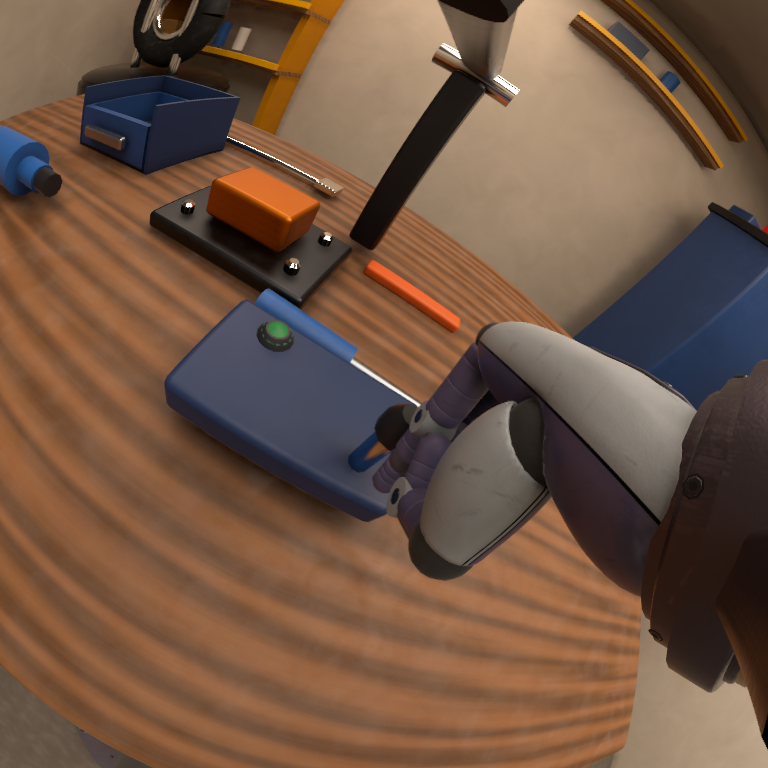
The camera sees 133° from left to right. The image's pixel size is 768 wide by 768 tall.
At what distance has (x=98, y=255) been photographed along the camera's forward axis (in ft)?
0.906

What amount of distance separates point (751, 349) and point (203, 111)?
251.5 centimetres

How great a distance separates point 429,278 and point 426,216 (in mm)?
2049

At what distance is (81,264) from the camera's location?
0.846ft

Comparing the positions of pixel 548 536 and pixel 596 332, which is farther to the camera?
pixel 596 332

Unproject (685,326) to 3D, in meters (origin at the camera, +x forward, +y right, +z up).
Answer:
(1.242, 1.626, 0.310)

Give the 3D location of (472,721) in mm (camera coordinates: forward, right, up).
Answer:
(202, 90, -344)

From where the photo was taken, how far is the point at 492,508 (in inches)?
3.07

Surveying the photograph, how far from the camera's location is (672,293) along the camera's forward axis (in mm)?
1406

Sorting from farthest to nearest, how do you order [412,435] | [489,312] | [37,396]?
[489,312]
[37,396]
[412,435]

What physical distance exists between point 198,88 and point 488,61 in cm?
63.1

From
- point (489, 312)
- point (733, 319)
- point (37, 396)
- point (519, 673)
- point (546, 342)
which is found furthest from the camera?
point (733, 319)

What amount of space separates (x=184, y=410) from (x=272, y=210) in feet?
0.834

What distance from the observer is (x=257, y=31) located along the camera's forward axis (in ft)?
4.557

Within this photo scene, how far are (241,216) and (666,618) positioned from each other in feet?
1.507

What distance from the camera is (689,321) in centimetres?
122.3

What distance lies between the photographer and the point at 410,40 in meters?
1.368

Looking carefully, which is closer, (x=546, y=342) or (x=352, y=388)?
(x=546, y=342)

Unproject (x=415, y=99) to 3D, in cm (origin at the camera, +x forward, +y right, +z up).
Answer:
(169.6, 21.9, 197.5)

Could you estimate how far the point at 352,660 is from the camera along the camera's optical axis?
0.681ft

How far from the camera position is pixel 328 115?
1.899 metres

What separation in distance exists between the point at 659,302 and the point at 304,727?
7.665ft

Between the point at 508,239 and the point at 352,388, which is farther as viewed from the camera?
the point at 508,239
